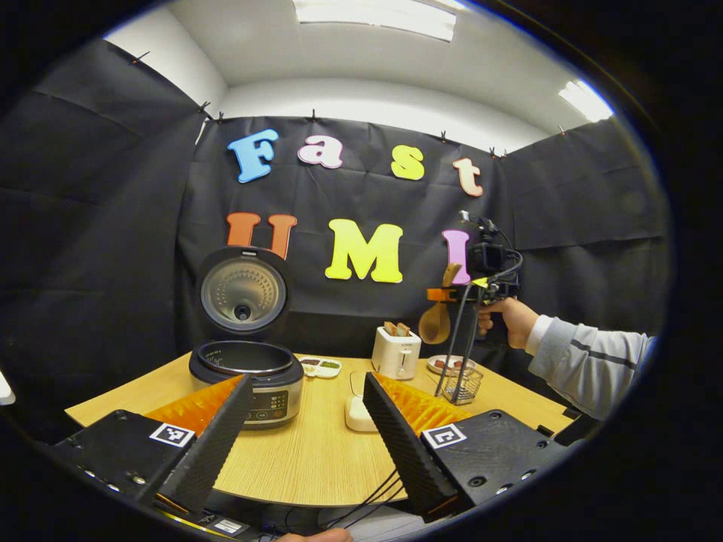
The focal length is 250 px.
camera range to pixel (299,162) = 0.986 m
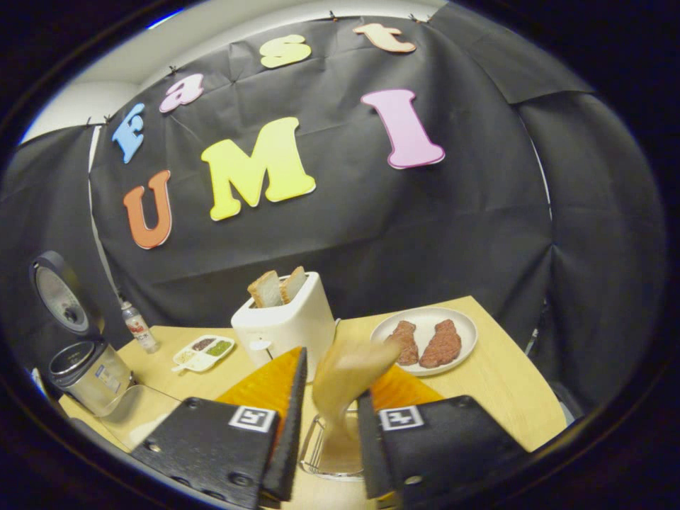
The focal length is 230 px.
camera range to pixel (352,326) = 0.537 m
